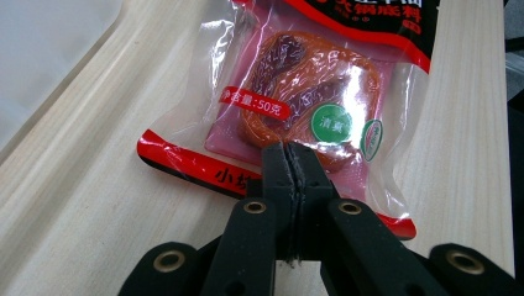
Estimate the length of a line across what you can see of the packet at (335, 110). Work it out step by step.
True size ≈ 12.2 cm
Endpoints: (184, 96), (417, 119)
Size in the image = √((417 − 184)² + (119 − 96)²) = 234 px
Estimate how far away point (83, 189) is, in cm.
10.8
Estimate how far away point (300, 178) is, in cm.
7.6
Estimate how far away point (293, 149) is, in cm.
8.7
